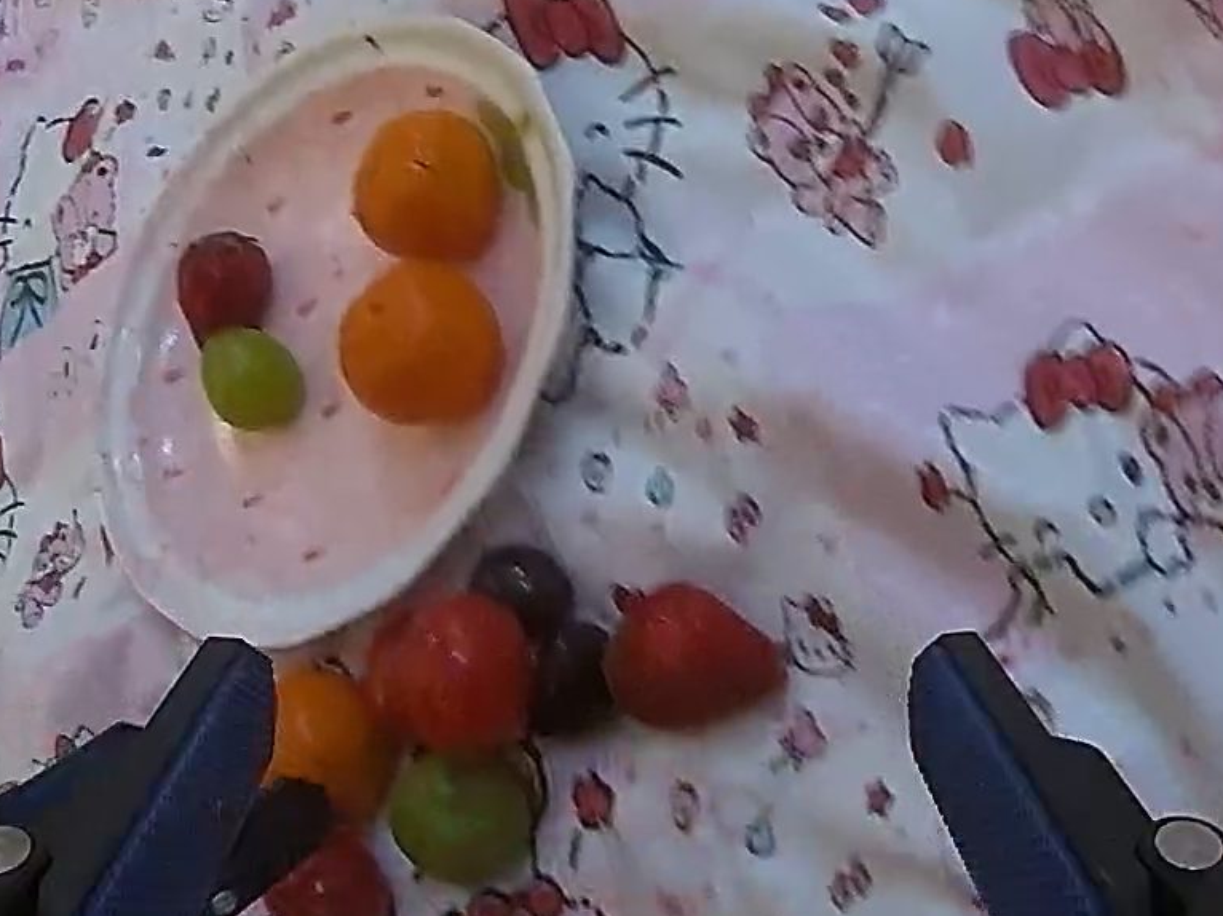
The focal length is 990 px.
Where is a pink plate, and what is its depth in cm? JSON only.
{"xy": [248, 538], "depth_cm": 29.2}
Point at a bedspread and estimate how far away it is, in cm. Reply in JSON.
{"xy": [1108, 125], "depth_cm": 18.7}
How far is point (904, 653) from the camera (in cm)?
17.9
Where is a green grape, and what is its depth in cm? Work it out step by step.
Position in the image: (248, 377)
Edges: (253, 329), (253, 433)
Apparent size = 433 - 329 = 104 px
True size ≈ 3.2 cm
Depth = focal length · true size / apparent size = 990 · 3.2 / 104 = 30.5 cm
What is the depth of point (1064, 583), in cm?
15.9
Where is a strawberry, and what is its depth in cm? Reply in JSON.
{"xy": [222, 281], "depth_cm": 30.6}
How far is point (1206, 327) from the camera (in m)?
0.156
